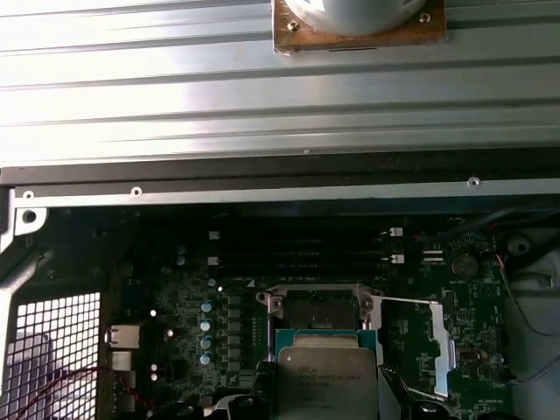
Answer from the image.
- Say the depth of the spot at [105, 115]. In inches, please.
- 13.1 inches
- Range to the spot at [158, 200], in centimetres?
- 14.6 centimetres
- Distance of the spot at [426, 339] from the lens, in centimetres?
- 26.9 centimetres
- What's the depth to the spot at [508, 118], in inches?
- 11.9 inches
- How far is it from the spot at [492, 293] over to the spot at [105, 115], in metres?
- 0.375 metres
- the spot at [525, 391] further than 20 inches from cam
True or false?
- false
